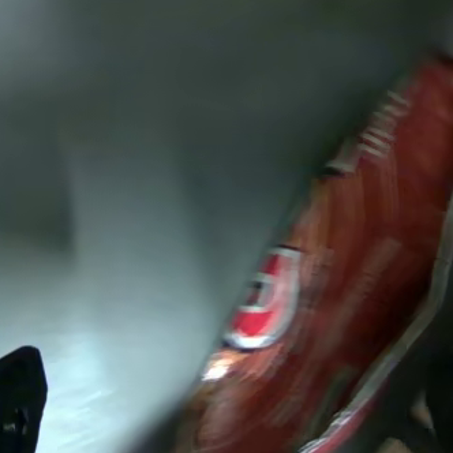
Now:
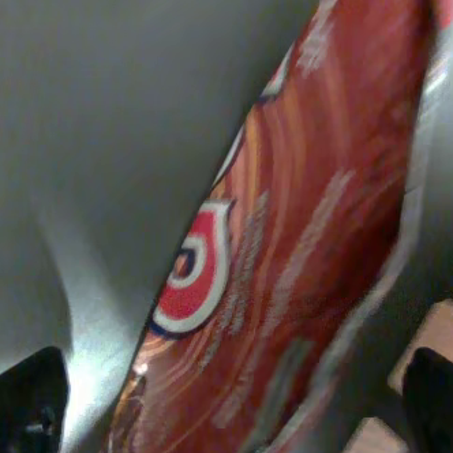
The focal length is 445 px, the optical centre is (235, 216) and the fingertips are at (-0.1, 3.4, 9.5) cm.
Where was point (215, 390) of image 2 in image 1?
[274, 396]
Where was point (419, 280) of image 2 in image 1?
[445, 326]
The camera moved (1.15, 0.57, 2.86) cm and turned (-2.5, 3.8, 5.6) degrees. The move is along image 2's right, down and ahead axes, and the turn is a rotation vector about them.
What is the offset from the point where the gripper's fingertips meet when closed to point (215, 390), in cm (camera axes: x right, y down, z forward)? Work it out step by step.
Match in image 1: (274, 396)
Lens distortion: small
With the camera's turn undone = (274, 396) rotated by (2.5, -3.8, -5.6) degrees = (260, 370)
Parallax in x = 260 - 215 = 45 px
Pixels from centre = 260 - 235 = 25 px
Depth = (focal length × move right - pixels from centre × move ahead) / parallax = (445 × 1.15 - 25 × 2.86) / 45 = (511.75 - 71.5) / 45 = 440.25 / 45 = 9.8 cm
Right of the camera = (x - centre x) × depth / focal length = (215 - 235) × 9.8 / 445 = -0.4 cm
Down from the camera = (y - centre y) × depth / focal length = (390 - 216) × 9.8 / 445 = 3.8 cm
Offset = (right, down, depth) - fingertips = (-0.4, 3.8, 9.8) - (-0.1, 3.4, 9.5) = (-0.3, 0.4, 0.3) cm
Between the fingers? yes
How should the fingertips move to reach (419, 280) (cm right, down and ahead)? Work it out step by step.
Match in image 1: (445, 326)
Lens distortion: small
With the camera's turn undone = (445, 326) rotated by (2.5, -3.8, -5.6) degrees = (417, 284)
Parallax in y = 284 - 280 = 4 px, too small to triangulate
Depth by eye ≈ 12.1 cm
Right of the camera = (x - centre x) × depth / focal length = (419 - 235) × 12.1 / 445 = 5.0 cm
Down from the camera = (y - centre y) × depth / focal length = (280 - 216) × 12.1 / 445 = 1.7 cm
Offset = (right, down, depth) - fingertips = (5.0, 1.7, 12.1) - (-0.1, 3.4, 9.5) = (5.1, -1.7, 2.6) cm
Between the fingers? no
